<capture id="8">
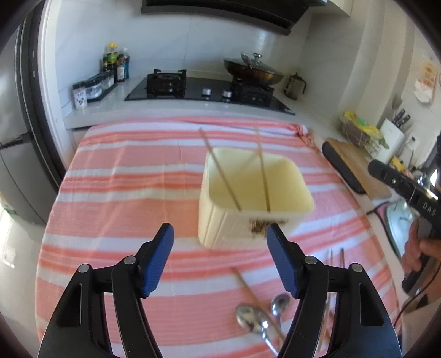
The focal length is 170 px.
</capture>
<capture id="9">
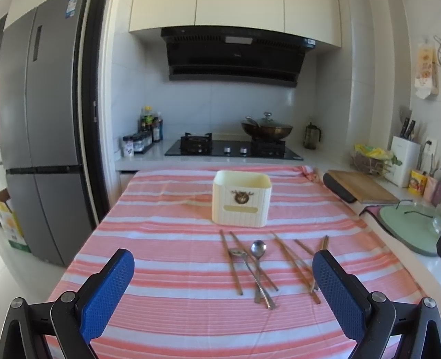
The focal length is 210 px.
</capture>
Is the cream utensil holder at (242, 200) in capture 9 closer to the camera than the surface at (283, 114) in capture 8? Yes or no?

yes

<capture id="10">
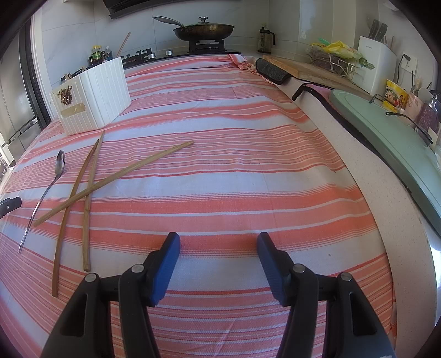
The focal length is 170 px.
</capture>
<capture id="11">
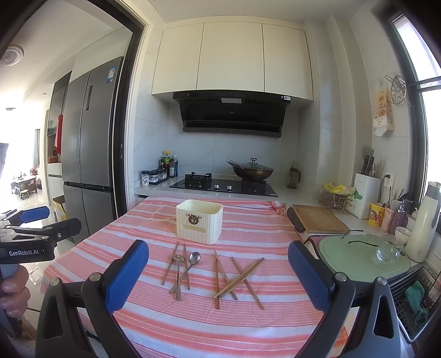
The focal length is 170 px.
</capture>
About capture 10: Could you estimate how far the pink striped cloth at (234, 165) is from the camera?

0.171 meters

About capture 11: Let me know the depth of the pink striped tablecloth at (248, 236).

0.665 meters

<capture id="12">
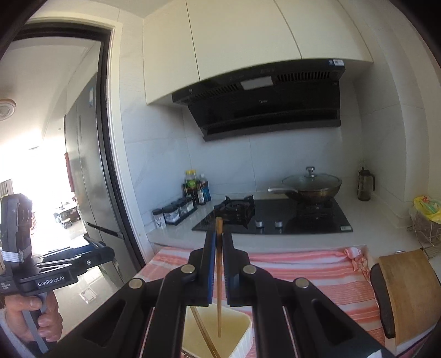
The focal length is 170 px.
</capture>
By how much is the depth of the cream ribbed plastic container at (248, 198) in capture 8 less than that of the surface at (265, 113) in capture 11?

0.912 meters

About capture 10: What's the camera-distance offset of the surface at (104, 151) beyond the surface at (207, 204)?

0.060 meters

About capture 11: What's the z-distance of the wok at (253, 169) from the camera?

1.132 meters

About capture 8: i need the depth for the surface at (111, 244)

0.238 meters

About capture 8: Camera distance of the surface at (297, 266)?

0.069 meters

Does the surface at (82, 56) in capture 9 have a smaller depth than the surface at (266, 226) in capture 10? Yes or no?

no

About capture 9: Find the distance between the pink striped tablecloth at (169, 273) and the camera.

0.414 meters

